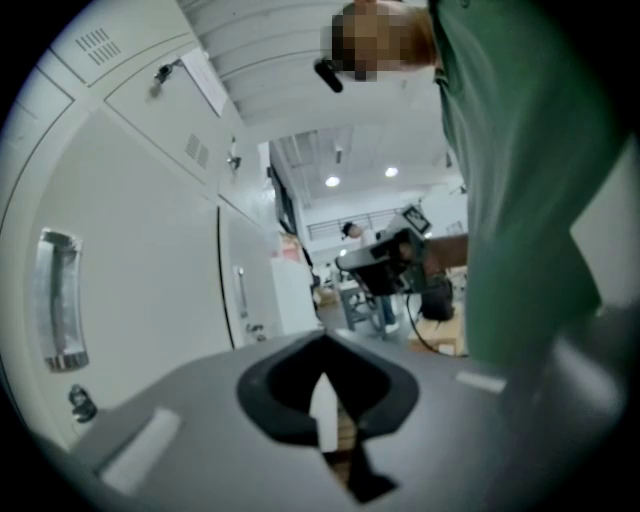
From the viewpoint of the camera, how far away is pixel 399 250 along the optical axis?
0.248 meters

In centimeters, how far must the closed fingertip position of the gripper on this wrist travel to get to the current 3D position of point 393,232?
22.5

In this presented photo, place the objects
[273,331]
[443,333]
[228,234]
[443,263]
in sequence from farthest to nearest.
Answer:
1. [443,333]
2. [273,331]
3. [228,234]
4. [443,263]

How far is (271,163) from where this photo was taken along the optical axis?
3.964m

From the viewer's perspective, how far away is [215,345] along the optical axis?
208mm

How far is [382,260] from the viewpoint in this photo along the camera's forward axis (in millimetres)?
238

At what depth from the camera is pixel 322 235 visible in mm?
6604

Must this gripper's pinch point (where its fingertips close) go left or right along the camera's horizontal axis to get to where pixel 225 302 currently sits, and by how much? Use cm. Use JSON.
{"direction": "left", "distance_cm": 20.5}

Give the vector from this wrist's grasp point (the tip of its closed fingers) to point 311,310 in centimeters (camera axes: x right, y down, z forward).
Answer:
(-8.1, 31.3, 88.6)

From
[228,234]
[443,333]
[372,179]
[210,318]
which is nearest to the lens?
[210,318]

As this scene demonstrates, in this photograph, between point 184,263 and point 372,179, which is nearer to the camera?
point 184,263

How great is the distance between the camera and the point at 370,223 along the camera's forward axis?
6.614 meters

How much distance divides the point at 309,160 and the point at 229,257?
5639 millimetres

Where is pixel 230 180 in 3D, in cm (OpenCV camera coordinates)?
(-25.9, -21.6, 36.3)

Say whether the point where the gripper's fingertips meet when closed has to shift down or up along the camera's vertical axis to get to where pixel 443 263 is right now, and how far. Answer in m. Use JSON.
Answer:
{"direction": "up", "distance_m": 0.040}

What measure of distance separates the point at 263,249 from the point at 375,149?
6.150 metres

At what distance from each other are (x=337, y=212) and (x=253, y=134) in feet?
18.792

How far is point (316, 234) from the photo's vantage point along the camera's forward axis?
6.619 metres

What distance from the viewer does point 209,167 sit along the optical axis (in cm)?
27.2

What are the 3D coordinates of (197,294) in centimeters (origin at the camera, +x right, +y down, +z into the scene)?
(-20.4, 6.2, 20.3)

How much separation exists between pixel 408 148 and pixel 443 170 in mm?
2900

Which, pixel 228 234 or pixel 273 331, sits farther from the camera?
pixel 273 331

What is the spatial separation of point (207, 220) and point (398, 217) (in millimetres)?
370

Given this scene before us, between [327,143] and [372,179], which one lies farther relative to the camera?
[372,179]

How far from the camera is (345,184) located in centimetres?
657.9

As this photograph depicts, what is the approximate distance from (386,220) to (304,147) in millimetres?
4644

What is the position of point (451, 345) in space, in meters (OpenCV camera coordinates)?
(1.001, 0.689, 0.859)
